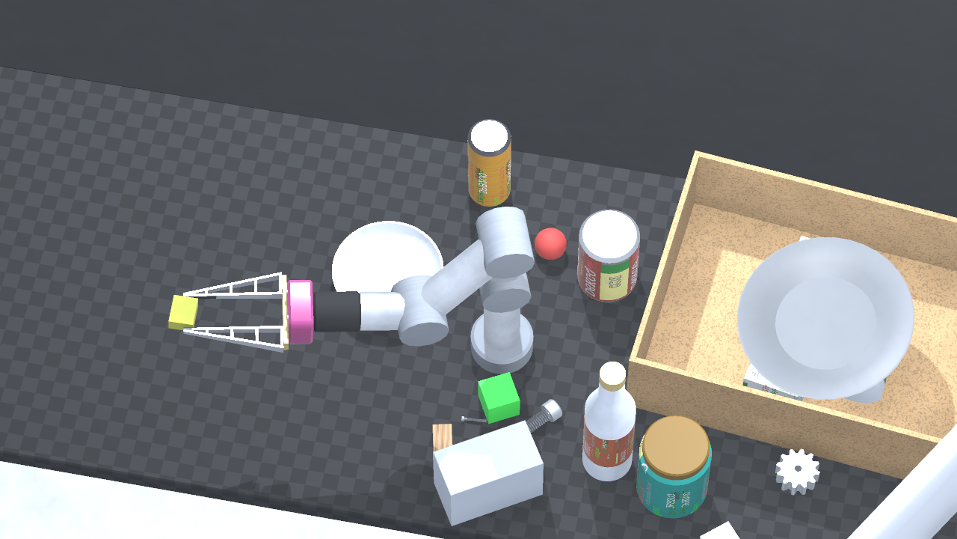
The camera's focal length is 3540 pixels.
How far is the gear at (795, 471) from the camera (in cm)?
418.4
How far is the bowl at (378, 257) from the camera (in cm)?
437.5
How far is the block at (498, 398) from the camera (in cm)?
436.3
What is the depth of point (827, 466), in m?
4.262
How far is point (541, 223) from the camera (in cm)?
442.2
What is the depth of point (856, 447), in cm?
421.6
